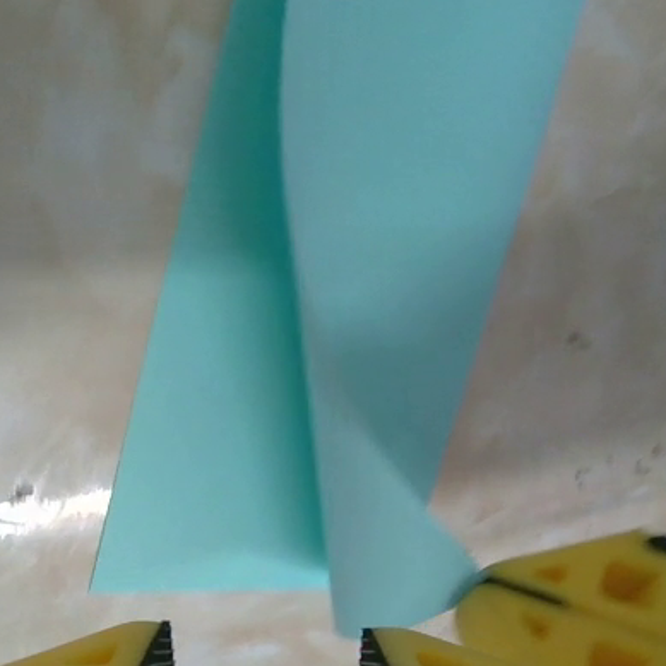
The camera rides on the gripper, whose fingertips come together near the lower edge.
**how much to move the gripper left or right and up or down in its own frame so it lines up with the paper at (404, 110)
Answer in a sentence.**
You'd move 0.033 metres right and 0.066 metres up.

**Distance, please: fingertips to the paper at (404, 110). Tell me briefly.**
0.134 metres away.

